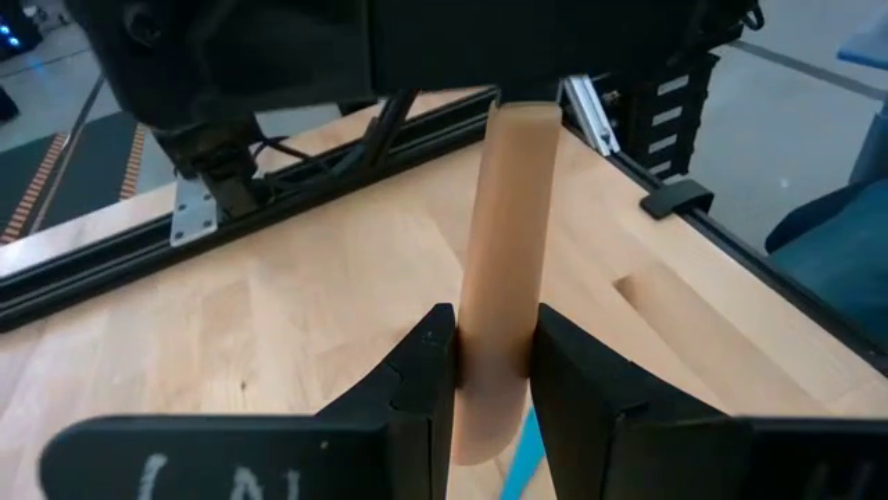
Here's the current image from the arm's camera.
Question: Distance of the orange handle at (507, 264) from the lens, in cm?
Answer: 8.7 cm.

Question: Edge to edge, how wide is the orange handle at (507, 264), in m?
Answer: 0.015 m.

